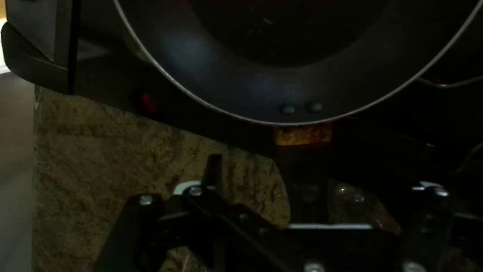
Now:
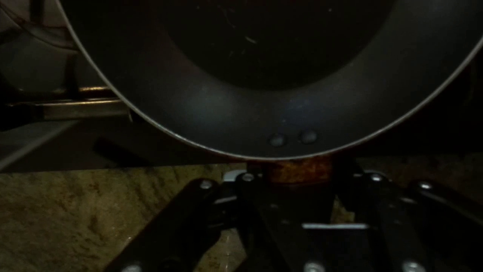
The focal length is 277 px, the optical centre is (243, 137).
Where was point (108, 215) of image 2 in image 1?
[190, 179]
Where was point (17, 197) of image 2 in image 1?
[116, 134]
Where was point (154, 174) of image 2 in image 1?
[253, 161]
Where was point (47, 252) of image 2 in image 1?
[113, 191]
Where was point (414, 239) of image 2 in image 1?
on the gripper
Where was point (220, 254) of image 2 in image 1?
hidden
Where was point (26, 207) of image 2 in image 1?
[119, 145]
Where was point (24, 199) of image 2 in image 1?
[122, 138]
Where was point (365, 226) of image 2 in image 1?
on the gripper
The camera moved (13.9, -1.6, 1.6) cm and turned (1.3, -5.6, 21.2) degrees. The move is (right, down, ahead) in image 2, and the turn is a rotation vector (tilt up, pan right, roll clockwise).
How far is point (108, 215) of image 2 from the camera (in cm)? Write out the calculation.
Same point in image 1: (190, 179)
Lens distortion: small
Without the rotation = (190, 179) rotated by (-1.3, 5.6, -21.2) degrees = (237, 196)
Shift in x = 237 - 108 = 129 px
Pixels from centre = 237 - 243 = -6 px
Depth = (focal length * move right - pixels from centre * move ahead) / shift = (277 * 13.9 - (-6) * 1.6) / 129 = (3850.3 - (-9.6)) / 129 = 3859.9 / 129 = 29.9 cm
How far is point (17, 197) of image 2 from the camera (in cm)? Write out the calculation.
Same point in image 1: (116, 134)
Lens distortion: small
Without the rotation = (116, 134) rotated by (-1.3, 5.6, -21.2) degrees = (155, 180)
Shift in x = 155 - 17 = 138 px
Pixels from centre = 155 - 243 = -88 px
Depth = (focal length * move right - pixels from centre * move ahead) / shift = (277 * 13.9 - (-88) * 1.6) / 138 = (3850.3 - (-140.8)) / 138 = 3991.1 / 138 = 28.9 cm
